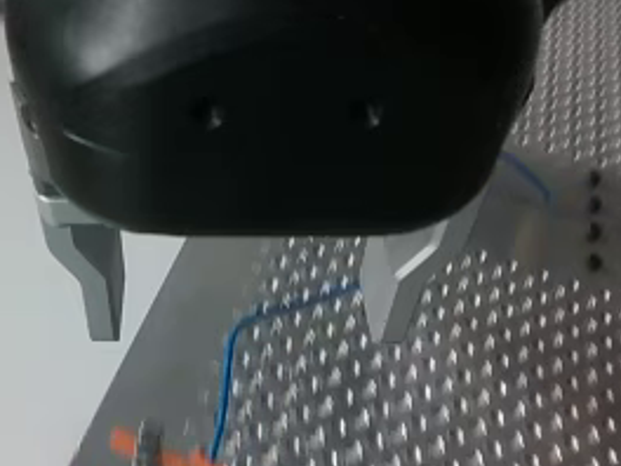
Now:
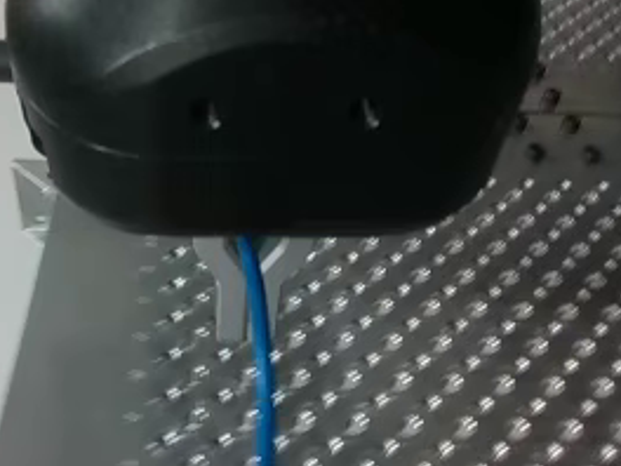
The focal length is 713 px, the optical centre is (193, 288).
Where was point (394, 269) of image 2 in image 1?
[433, 322]
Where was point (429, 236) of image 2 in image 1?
[472, 305]
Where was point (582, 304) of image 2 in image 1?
[567, 390]
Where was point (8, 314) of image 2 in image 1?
[153, 274]
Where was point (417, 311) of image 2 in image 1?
[436, 357]
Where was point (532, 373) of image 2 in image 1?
[502, 425]
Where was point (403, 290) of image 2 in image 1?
[434, 339]
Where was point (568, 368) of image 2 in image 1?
[531, 431]
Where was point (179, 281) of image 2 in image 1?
[274, 285]
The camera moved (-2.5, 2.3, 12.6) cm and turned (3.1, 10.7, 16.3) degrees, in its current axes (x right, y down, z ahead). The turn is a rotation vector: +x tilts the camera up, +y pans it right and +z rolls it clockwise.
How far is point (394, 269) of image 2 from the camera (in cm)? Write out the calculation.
Same point in image 1: (433, 322)
Lens distortion: small
Without the rotation = (433, 322) rotated by (-3.1, -10.7, -16.3) degrees = (299, 310)
Disparity in x = 299 - 394 = -95 px
Pixels from centre = 299 - 193 = 106 px
Depth = (focal length · move right - pixels from centre · move ahead) / disparity = (713 · (-2.5) - 106 · 12.6) / (-95) = (-1782.5 - 1335.6) / (-95) = -3118.1 / (-95) = 32.8 cm
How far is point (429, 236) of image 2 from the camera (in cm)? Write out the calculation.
Same point in image 1: (472, 305)
Lens distortion: small
Without the rotation = (472, 305) rotated by (-3.1, -10.7, -16.3) degrees = (328, 285)
Disparity in x = 328 - 429 = -101 px
Pixels from centre = 328 - 193 = 135 px
Depth = (focal length · move right - pixels from centre · move ahead) / disparity = (713 · (-2.5) - 135 · 12.6) / (-101) = (-1782.5 - 1701) / (-101) = -3483.5 / (-101) = 34.5 cm
